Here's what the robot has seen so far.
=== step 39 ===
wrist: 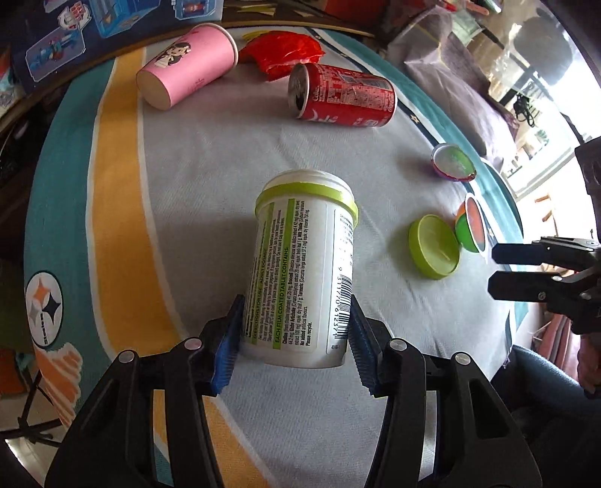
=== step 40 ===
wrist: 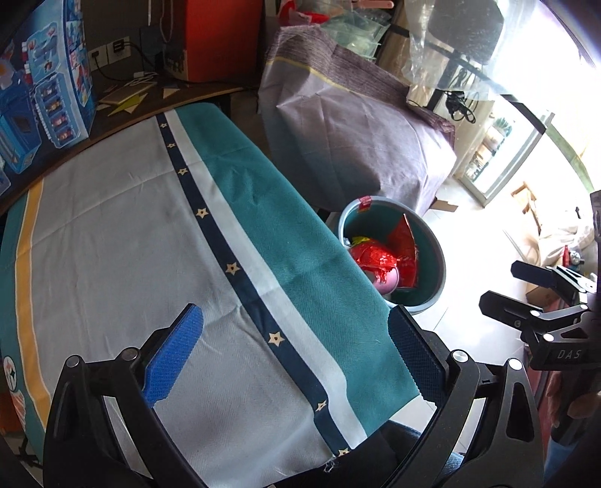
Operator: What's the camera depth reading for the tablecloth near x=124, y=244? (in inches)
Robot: 9.4 inches
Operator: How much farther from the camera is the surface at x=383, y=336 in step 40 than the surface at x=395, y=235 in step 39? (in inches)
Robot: 2.7 inches
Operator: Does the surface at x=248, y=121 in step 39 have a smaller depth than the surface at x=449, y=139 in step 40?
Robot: Yes
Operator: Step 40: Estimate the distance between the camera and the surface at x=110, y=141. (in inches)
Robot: 13.2 inches
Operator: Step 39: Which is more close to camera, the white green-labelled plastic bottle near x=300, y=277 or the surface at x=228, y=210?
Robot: The white green-labelled plastic bottle near x=300, y=277
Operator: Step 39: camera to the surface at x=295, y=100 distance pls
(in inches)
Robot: 7.1 inches
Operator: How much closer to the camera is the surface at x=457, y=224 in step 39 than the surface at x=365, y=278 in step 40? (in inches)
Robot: 3.9 inches
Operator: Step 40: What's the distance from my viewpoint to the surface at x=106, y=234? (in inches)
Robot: 9.5 inches
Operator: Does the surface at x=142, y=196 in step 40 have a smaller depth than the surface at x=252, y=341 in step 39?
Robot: No
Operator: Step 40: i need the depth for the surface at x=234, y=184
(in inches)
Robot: 12.4 inches
